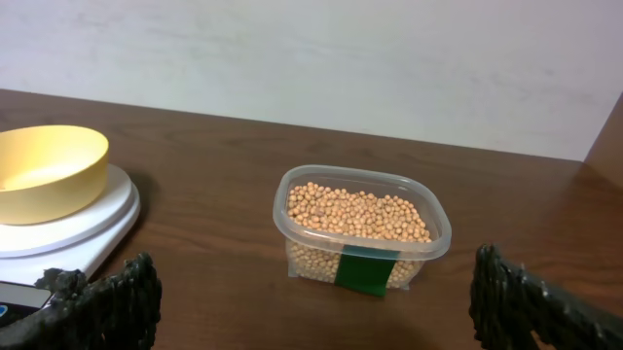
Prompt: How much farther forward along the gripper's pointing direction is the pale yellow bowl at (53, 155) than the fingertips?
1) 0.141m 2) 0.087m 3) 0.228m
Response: 3)

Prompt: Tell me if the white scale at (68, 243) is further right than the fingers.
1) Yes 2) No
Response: 2)

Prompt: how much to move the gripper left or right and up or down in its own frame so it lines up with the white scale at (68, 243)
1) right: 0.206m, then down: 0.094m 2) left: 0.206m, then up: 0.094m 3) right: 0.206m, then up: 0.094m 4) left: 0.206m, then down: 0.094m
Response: 4)

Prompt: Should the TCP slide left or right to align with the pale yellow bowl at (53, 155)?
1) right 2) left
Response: 2)

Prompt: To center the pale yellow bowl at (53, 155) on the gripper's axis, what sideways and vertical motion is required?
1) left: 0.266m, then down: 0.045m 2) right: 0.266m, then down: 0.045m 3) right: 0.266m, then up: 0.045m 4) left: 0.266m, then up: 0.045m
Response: 1)

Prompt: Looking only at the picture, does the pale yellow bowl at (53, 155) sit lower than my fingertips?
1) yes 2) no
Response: 2)

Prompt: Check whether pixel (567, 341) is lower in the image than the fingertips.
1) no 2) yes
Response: 2)

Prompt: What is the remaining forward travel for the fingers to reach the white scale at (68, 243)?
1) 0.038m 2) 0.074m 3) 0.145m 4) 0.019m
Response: 3)

